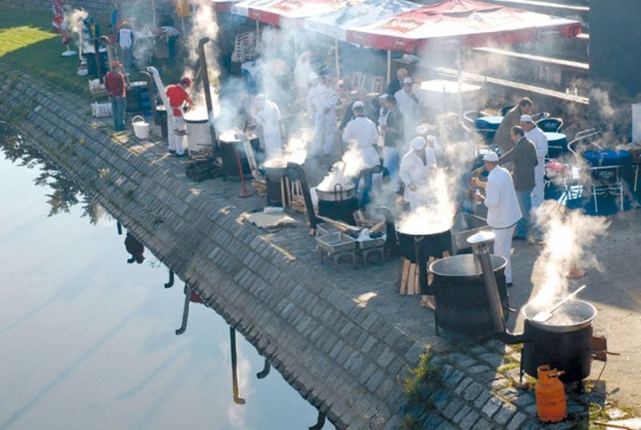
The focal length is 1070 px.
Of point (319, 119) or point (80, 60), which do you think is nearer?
point (319, 119)

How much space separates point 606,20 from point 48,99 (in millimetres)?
19420

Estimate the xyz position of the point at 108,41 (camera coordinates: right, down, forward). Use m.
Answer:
(-5.97, -4.90, 30.22)

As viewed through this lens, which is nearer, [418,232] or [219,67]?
[418,232]

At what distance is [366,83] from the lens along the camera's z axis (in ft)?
85.7

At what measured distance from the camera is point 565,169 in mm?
16844

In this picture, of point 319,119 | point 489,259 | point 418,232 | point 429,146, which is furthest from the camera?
point 319,119

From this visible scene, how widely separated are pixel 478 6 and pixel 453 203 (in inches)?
198

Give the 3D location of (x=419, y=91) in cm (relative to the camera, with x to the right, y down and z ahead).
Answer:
(189, -236, 2052)

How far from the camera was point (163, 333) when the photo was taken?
17.7 metres

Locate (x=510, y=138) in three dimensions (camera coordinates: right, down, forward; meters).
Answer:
(2.92, -1.17, 16.45)

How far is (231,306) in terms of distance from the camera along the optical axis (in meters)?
17.0

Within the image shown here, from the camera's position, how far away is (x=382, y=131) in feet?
66.1

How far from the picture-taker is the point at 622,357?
1140 centimetres

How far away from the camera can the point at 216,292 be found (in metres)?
17.7

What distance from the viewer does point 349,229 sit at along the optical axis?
1555cm

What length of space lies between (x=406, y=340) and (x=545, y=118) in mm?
7860

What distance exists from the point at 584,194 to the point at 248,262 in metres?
5.39

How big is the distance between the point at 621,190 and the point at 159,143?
39.0 feet

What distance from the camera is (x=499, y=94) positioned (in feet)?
76.0

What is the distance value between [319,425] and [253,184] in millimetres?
7216

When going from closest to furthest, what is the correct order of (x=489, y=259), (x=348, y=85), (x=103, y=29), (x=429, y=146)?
1. (x=489, y=259)
2. (x=429, y=146)
3. (x=348, y=85)
4. (x=103, y=29)

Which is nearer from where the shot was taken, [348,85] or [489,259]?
[489,259]
